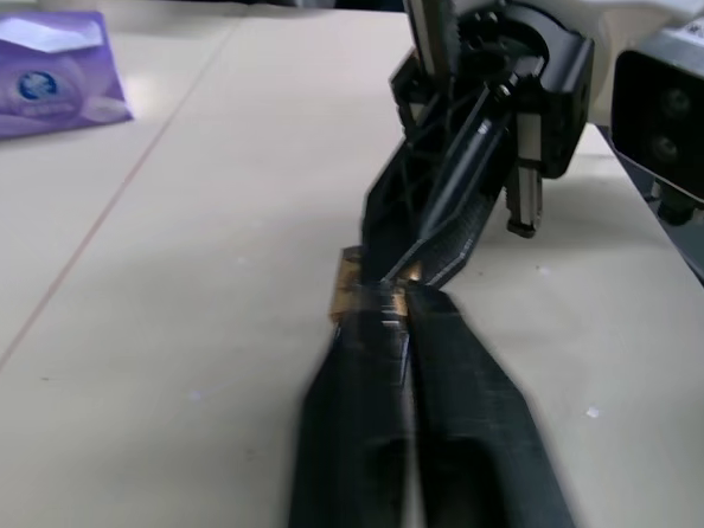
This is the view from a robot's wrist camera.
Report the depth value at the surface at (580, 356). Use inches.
About 9.2 inches from the camera.

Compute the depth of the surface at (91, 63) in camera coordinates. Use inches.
Somewhere near 14.2 inches.

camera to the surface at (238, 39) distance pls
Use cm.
Roughly 55.9 centimeters.

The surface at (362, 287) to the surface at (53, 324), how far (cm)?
Estimated: 22.3 centimeters.

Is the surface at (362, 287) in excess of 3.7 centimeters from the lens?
Yes.

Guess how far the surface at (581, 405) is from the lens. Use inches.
Around 8.4 inches.

